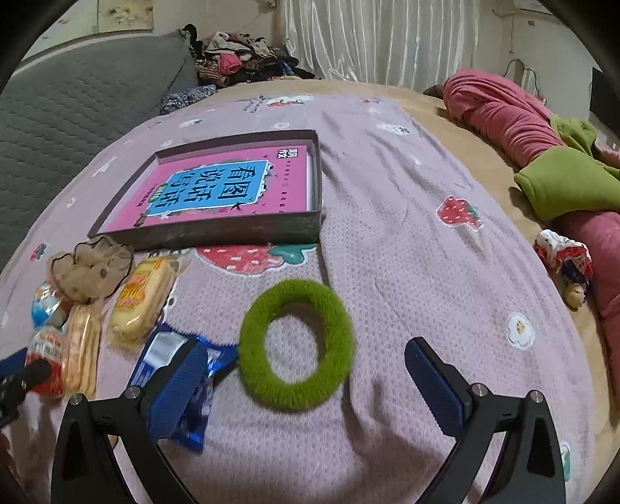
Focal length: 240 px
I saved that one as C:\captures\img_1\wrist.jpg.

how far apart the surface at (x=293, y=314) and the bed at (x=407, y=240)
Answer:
12.7 cm.
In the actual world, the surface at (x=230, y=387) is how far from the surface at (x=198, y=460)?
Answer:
5.5 cm.
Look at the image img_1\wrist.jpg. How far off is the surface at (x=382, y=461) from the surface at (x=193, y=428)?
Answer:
10.8 cm.
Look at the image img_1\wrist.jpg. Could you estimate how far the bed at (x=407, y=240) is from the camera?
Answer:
20.8 cm.
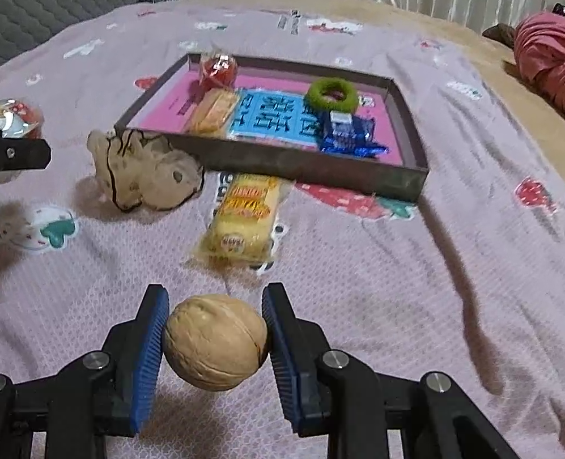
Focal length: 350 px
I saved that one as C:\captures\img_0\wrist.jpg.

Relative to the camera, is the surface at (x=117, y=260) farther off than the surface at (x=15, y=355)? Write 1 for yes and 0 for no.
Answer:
1
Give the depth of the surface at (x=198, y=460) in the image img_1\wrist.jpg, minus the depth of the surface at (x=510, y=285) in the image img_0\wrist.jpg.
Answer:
-13.5 cm.
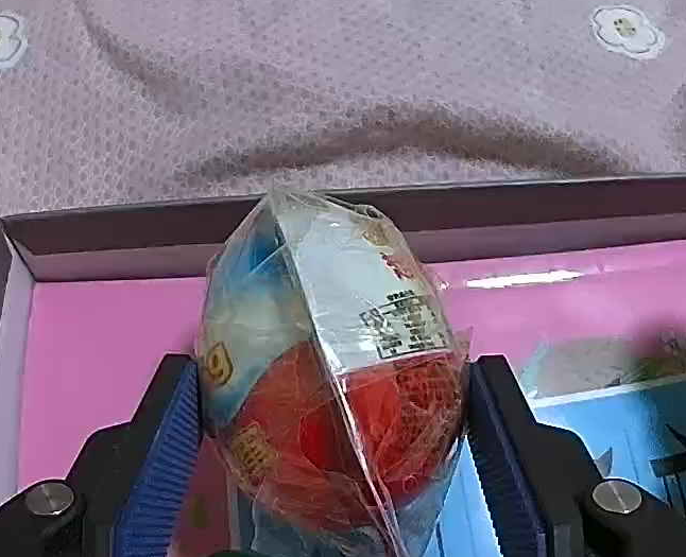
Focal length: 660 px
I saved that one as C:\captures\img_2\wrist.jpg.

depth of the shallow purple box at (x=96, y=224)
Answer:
16.9 cm.
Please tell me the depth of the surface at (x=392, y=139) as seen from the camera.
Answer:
20.9 cm.
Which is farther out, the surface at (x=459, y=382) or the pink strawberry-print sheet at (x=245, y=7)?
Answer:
The pink strawberry-print sheet at (x=245, y=7).
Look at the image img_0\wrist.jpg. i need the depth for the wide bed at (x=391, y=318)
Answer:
20.5 cm.
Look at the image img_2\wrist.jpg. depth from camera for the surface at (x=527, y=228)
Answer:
19.2 cm.
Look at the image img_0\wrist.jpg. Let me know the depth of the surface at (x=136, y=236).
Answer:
23.4 cm.
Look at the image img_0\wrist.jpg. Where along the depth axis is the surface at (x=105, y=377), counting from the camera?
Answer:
6.6 cm.
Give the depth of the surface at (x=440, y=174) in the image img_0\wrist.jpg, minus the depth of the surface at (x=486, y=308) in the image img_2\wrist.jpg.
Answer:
14.9 cm.
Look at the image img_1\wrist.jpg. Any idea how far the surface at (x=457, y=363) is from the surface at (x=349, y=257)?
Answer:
12.0 cm.
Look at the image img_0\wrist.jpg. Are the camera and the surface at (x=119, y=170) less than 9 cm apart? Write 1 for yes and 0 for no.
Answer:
0
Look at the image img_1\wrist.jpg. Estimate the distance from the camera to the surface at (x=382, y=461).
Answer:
9.7 cm.
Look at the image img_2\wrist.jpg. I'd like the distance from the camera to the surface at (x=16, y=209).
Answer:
19.2 cm.
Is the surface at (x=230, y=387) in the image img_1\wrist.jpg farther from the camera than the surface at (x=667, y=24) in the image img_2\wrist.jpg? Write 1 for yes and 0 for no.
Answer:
0
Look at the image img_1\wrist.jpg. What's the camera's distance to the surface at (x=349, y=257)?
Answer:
19.6 cm.
